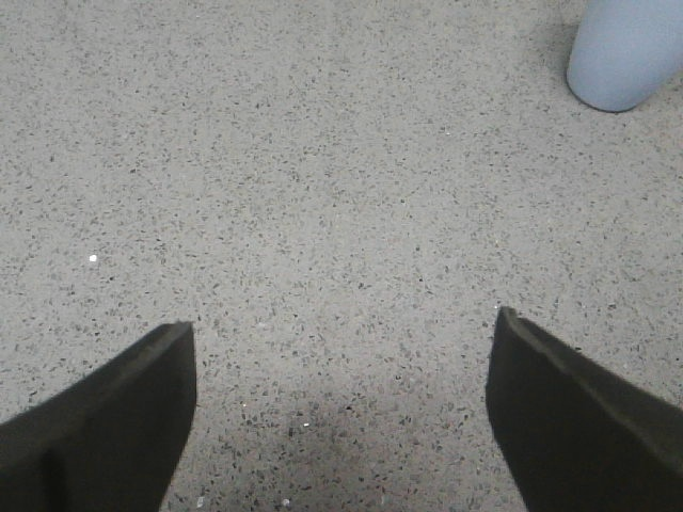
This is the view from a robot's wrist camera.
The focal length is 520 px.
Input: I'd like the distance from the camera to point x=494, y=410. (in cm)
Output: 11.2 centimetres.
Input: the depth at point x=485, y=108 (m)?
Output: 0.357 metres.
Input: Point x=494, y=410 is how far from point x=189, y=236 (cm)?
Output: 21.7 centimetres.
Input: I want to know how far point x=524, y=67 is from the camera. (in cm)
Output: 37.9 centimetres.
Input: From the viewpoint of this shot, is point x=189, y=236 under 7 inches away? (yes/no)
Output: No.
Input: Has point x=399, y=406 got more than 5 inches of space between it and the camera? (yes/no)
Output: Yes.
